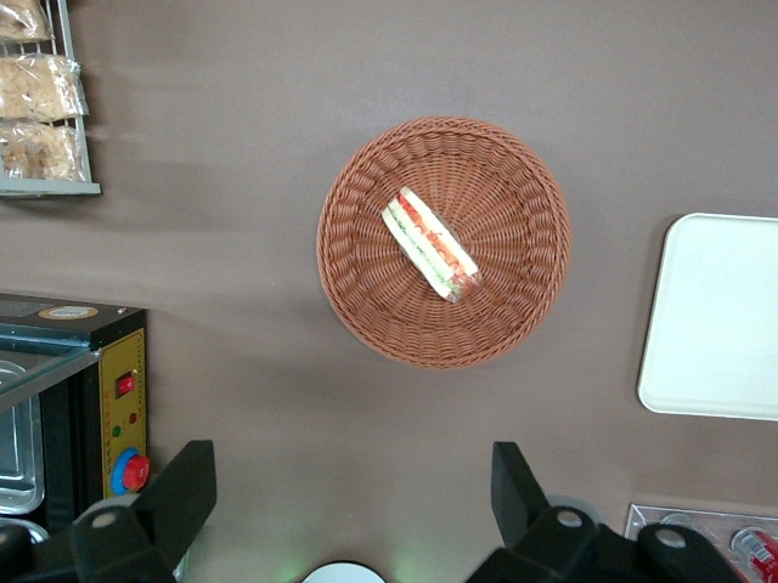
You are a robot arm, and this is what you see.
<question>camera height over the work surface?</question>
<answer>60.5 centimeters</answer>
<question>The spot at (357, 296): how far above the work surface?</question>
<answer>2.6 centimeters</answer>
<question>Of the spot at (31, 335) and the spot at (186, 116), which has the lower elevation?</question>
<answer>The spot at (186, 116)</answer>
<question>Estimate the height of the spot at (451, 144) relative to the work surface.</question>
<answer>3.2 centimeters</answer>
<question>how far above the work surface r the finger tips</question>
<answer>45.5 centimeters</answer>
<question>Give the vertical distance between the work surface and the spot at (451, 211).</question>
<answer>2.4 centimeters</answer>
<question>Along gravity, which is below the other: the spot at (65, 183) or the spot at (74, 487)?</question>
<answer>The spot at (65, 183)</answer>
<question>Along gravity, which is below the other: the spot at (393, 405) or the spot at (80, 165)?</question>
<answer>The spot at (393, 405)</answer>
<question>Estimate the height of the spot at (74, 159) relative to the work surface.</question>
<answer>4.1 centimeters</answer>
